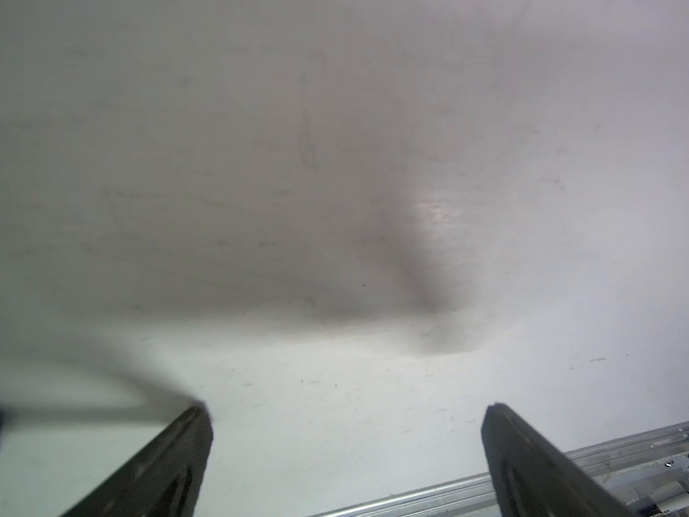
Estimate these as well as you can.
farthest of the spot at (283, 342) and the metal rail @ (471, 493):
The metal rail @ (471, 493)
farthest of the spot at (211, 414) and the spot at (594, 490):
The spot at (211, 414)
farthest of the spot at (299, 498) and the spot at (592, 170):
The spot at (299, 498)
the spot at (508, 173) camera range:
7cm
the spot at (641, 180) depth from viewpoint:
8cm
